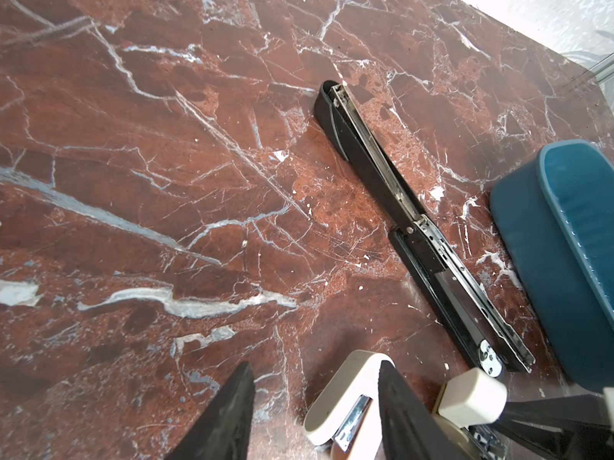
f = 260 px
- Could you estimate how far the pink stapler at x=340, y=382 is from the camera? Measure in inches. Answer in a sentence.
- From the viewpoint of this photo, the pink stapler at x=340, y=382 is 6.7 inches away.
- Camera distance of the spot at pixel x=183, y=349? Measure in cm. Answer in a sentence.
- From the viewpoint of this photo, the spot at pixel x=183, y=349 is 15.9 centimetres away.
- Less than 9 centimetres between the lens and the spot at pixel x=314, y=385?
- No.
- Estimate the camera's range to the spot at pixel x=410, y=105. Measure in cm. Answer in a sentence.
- The distance from the camera to the spot at pixel x=410, y=105 is 30.4 centimetres.
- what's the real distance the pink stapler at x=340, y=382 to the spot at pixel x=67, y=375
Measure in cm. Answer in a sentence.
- The distance separating the pink stapler at x=340, y=382 and the spot at pixel x=67, y=375 is roughly 15.2 centimetres.
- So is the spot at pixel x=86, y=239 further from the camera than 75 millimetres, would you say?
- Yes.
